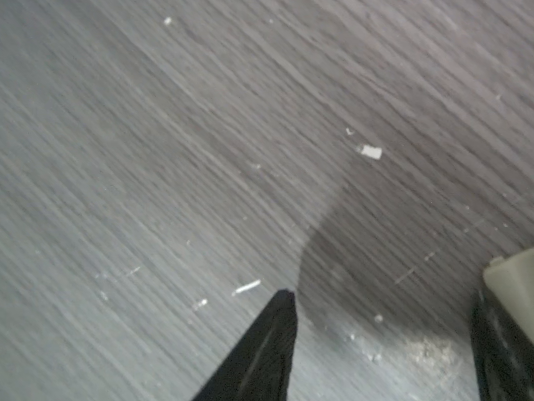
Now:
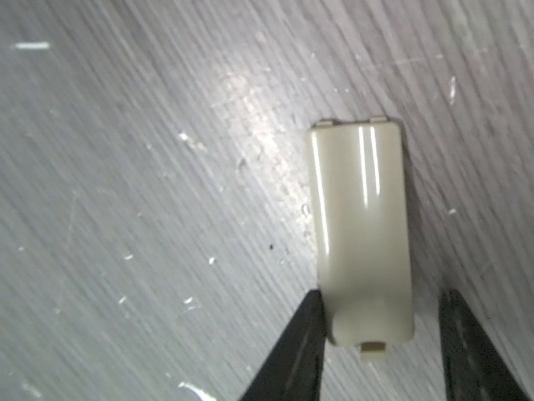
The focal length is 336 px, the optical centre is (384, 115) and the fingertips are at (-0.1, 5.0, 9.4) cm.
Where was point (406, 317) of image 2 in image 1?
out of view
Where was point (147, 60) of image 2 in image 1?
[336, 264]
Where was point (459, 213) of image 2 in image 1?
out of view
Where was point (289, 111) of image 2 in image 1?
[462, 261]
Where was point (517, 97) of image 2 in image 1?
out of view
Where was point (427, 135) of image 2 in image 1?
out of view
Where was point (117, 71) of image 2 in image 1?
[315, 282]
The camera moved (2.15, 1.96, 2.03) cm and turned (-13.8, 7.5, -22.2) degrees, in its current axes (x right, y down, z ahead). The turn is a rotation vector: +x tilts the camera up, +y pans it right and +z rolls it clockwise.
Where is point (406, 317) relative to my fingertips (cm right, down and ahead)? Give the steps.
Match in image 1: out of view, so can't triangulate
Depth ≈ 8.6 cm
Right of the camera ≈ 0.6 cm
Down from the camera ≈ 4.9 cm
Offset = (right, down, depth) − fingertips = (0.6, 4.9, 8.6) − (-0.1, 5.0, 9.4) = (0.7, -0.1, -0.8) cm
Between the fingers? yes
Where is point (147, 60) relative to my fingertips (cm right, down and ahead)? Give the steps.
Match in image 1: (336, 264)
Lens distortion: small
Without the rotation = (336, 264) rotated by (13.8, -7.5, 22.2) degrees = (259, 144)
Disparity in x = 259 − 147 = 112 px
Pixels from centre = 259 − 384 = -125 px
Depth = (focal length × move right − pixels from centre × move ahead) / disparity = (336 × 2.15 − (-125) × 2.03) / 112 = (722.4 − (-253.75)) / 112 = 976.15 / 112 = 8.7 cm
Right of the camera = (x − centre x) × depth / focal length = (147 − 384) × 8.7 / 336 = -6.1 cm
Down from the camera = (y − centre y) × depth / focal length = (60 − 115) × 8.7 / 336 = -1.4 cm
Offset = (right, down, depth) − fingertips = (-6.1, -1.4, 8.7) − (-0.1, 5.0, 9.4) = (-6.0, -6.4, -0.7) cm
Between the fingers? no
